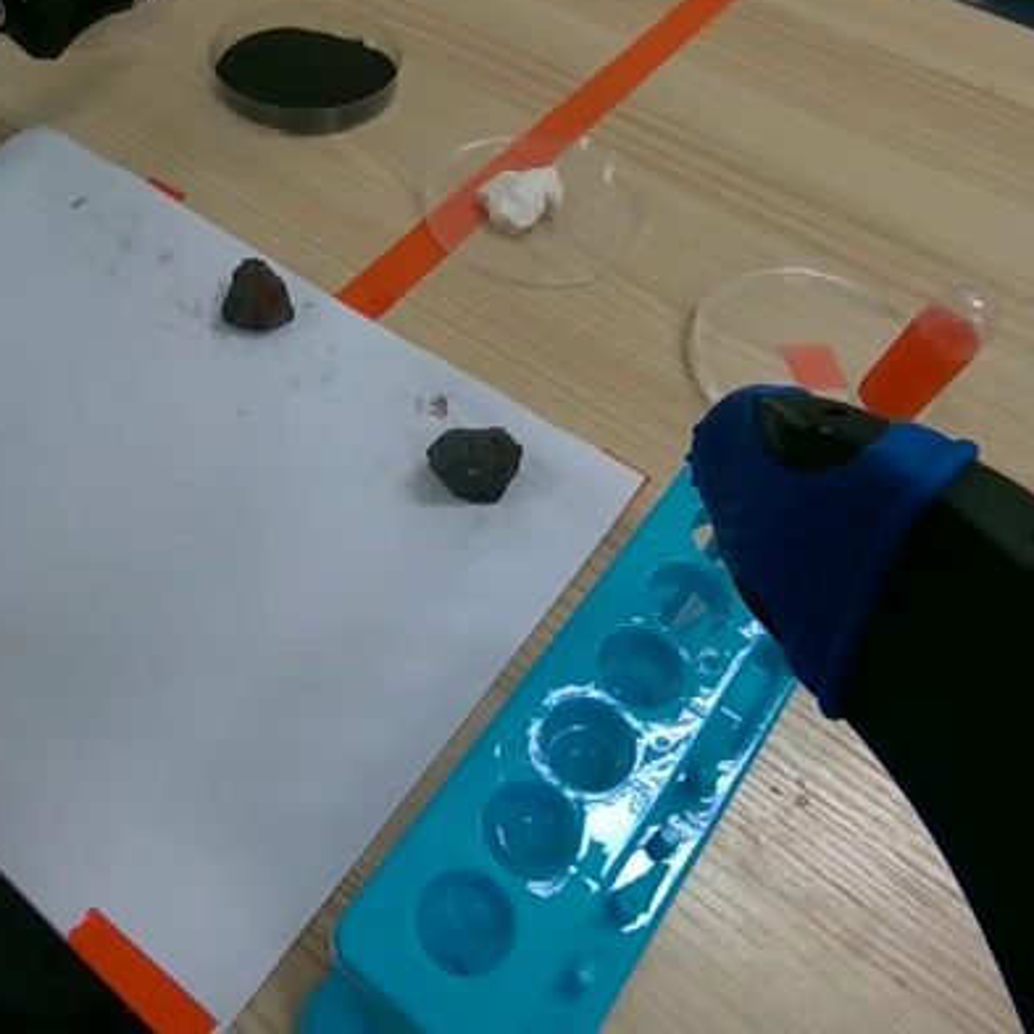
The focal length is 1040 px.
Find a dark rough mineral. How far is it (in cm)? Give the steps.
Pixel: (477, 461)
Opposite edges: (450, 433), (506, 489)
Apparent size = √((506 - 450)² + (489 - 433)²) = 79 px
True size ≈ 2.6 cm
Distance = focal length · true size / apparent size = 1040 · 2.6 / 79 = 34.2 cm
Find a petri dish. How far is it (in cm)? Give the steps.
Pixel: (295, 67)
Opposite edges: (211, 68), (401, 68)
Apparent size = 401 - 211 = 190 px
True size ≈ 8.8 cm
Distance = focal length · true size / apparent size = 1040 · 8.8 / 190 = 48.2 cm
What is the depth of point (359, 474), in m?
0.345
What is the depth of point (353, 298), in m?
0.395
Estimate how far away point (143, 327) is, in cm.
38.3
